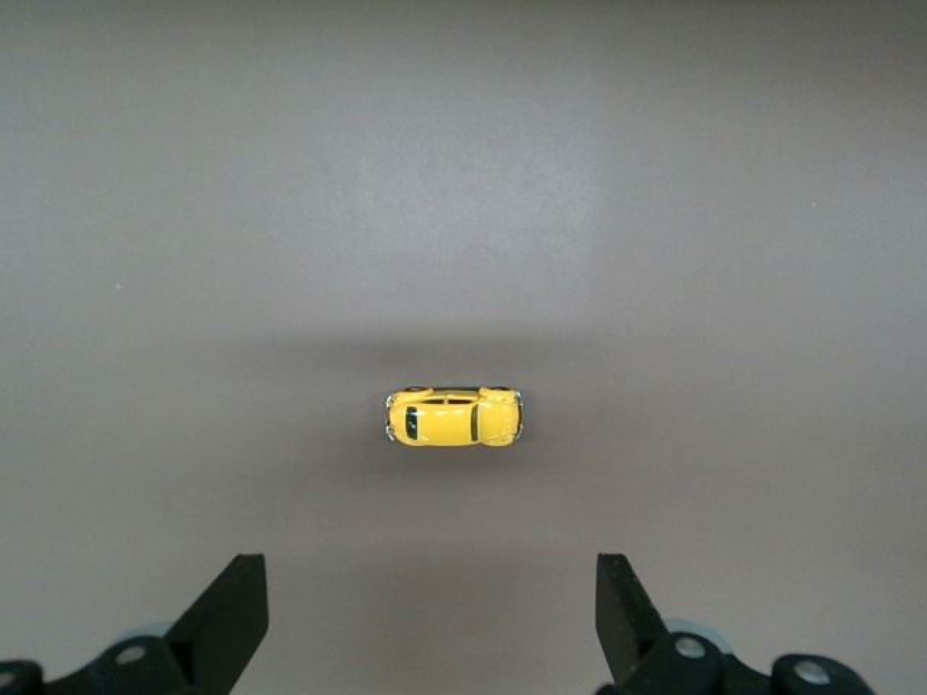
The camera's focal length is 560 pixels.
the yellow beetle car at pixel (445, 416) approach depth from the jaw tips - 27.1 cm
